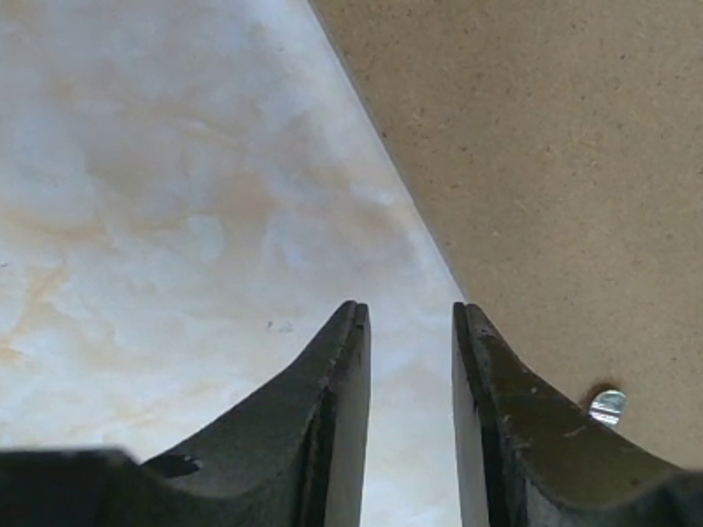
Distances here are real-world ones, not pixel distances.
Going straight from the point at 408,192 to the point at 695,108 covers 6cm.
The depth of the point at 361,245 is 16cm.
Measured in 3D, the distance from the point at 153,101 to the point at 524,238 is 8cm.
The point at 695,108 is at a depth of 14cm.
A straight line from the point at 361,245 to the point at 238,422 would be 8cm long.
